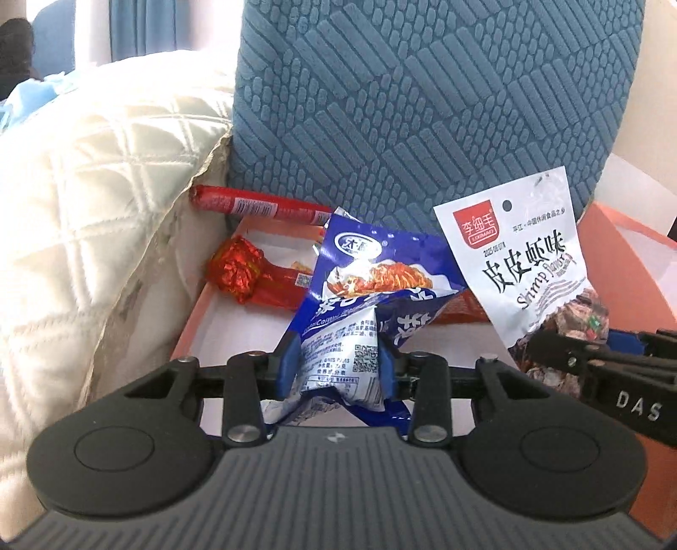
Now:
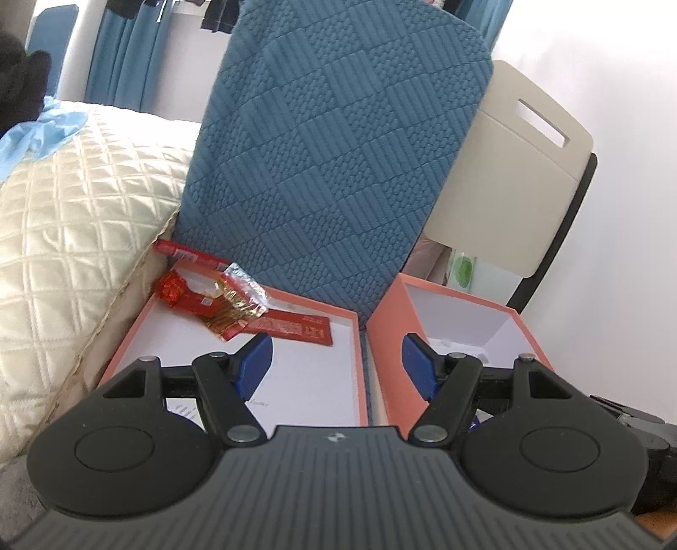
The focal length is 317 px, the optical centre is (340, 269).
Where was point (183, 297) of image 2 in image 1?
[262, 280]
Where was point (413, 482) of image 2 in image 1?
on the gripper
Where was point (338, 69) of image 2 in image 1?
out of view
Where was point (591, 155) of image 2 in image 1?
out of view
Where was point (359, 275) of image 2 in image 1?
hidden
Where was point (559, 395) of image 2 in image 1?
on the gripper
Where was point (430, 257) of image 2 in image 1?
hidden
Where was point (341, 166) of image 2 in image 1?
[505, 28]
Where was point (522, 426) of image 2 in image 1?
on the gripper
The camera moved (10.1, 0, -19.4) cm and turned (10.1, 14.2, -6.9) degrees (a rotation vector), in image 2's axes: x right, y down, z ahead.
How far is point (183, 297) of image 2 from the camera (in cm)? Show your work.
Same point in image 1: (262, 280)
Lens distortion: too large to triangulate
Depth ≈ 43.0 cm
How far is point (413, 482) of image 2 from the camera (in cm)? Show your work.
Same point in image 1: it moves with the camera, so can't triangulate
Depth ≈ 4.6 cm
